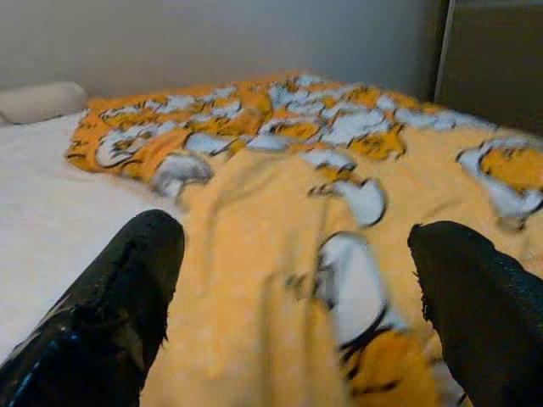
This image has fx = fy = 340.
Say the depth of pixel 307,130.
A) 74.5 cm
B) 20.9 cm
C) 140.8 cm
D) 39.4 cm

A

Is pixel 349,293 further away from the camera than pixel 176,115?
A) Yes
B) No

B

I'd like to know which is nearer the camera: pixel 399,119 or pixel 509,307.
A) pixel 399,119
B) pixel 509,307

B

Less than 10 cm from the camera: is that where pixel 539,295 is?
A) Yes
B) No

A

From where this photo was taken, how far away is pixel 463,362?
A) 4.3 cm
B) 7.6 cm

B

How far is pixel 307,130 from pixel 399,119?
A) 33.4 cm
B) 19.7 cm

B

